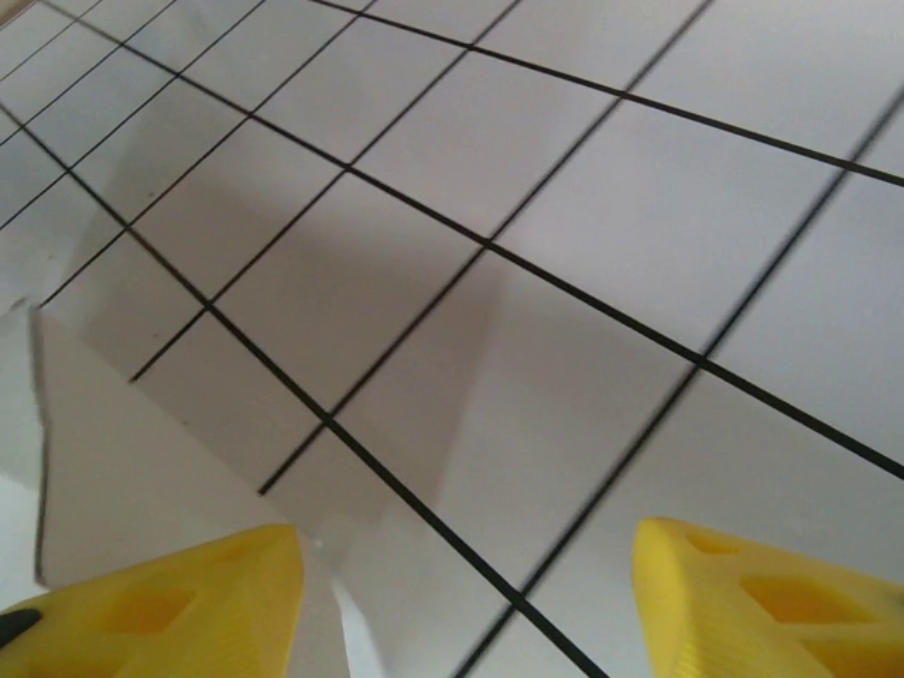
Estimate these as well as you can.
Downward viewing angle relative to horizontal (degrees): 57
